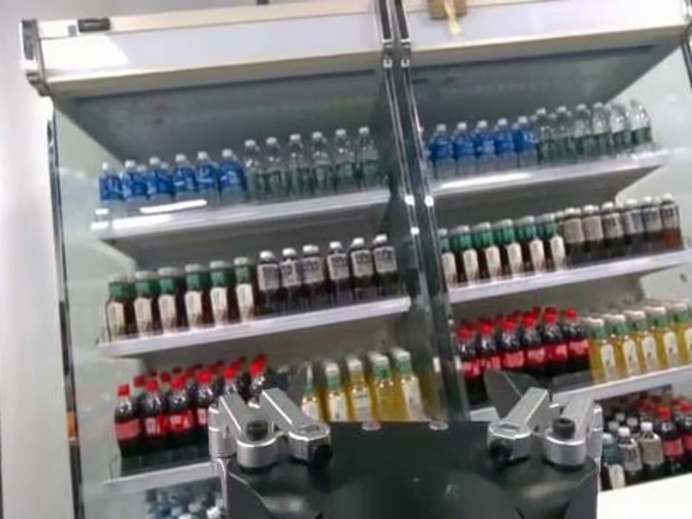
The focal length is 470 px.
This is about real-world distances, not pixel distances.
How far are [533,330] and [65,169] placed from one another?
1.415m

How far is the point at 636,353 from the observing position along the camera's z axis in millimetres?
1395

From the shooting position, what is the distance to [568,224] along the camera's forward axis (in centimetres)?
147.0

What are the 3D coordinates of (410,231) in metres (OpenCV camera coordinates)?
(0.180, -0.075, 1.282)

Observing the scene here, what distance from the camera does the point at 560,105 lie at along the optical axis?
170.8 centimetres

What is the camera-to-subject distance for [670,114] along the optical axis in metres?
1.514

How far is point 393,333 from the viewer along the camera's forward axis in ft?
5.393

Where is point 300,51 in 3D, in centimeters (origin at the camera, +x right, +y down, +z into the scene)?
(-12.6, -58.3, 131.9)

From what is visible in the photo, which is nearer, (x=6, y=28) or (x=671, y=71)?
(x=671, y=71)

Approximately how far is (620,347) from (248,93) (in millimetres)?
1379

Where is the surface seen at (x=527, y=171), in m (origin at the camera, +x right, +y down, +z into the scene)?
(0.600, -0.290, 1.508)

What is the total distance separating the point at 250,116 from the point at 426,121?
615 millimetres

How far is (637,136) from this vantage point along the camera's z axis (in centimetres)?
156.0

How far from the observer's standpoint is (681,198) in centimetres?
150.6

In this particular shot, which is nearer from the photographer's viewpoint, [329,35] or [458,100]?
[329,35]

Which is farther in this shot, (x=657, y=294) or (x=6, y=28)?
(x=6, y=28)

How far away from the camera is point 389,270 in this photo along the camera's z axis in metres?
1.407

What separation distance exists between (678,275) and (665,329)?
288mm

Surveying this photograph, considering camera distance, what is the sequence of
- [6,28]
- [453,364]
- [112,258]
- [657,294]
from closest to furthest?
[453,364] → [112,258] → [657,294] → [6,28]

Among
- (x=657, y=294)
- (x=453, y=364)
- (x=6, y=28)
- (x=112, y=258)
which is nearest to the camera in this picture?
(x=453, y=364)

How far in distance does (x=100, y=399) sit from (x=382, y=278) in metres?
0.850

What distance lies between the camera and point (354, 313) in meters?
1.362

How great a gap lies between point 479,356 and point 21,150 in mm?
1976
